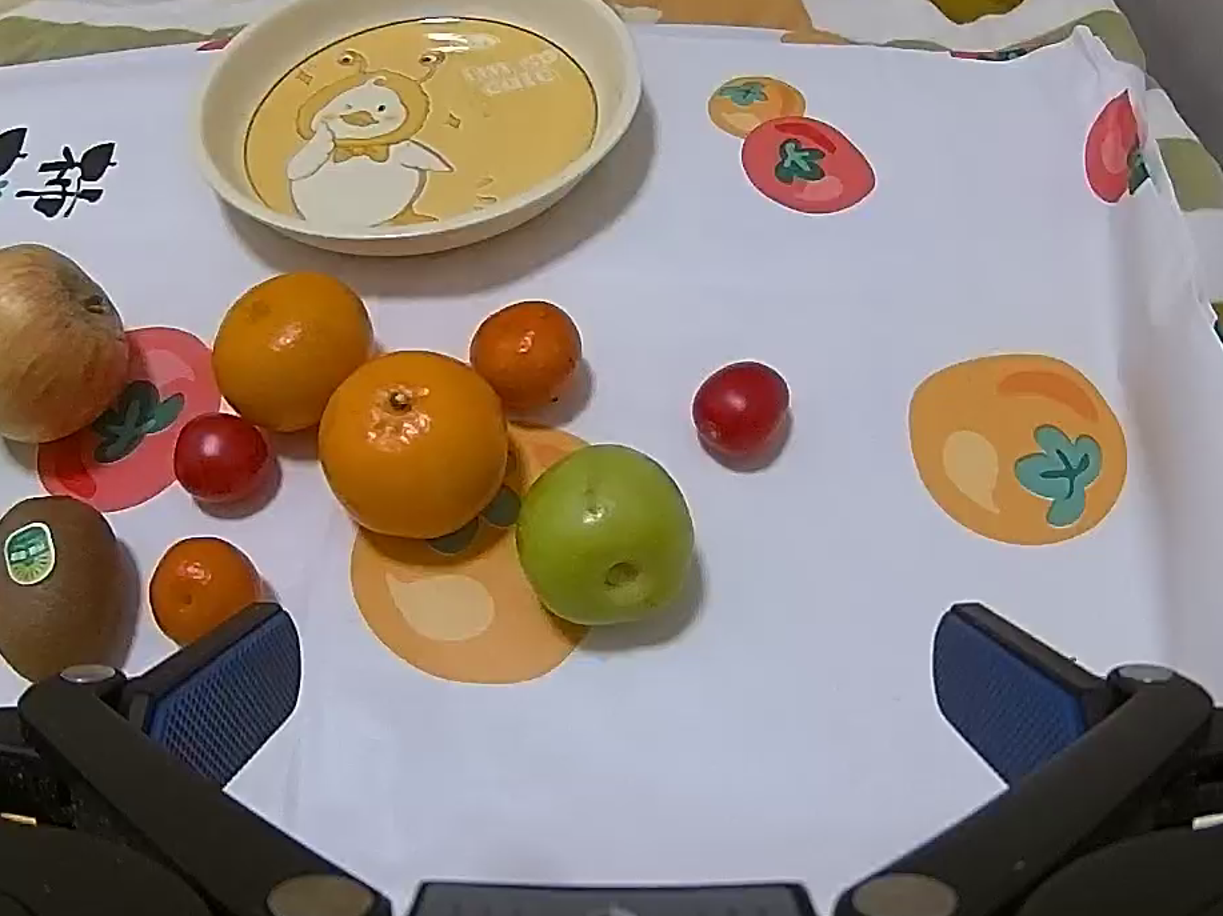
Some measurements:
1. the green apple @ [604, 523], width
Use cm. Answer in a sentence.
For the green apple @ [604, 523], the width is 5.1 centimeters.
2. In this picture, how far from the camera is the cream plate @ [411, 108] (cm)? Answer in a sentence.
The camera is separated from the cream plate @ [411, 108] by 44.0 centimeters.
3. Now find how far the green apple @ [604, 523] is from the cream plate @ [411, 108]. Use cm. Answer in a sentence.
The distance of the cream plate @ [411, 108] from the green apple @ [604, 523] is about 24.7 centimeters.
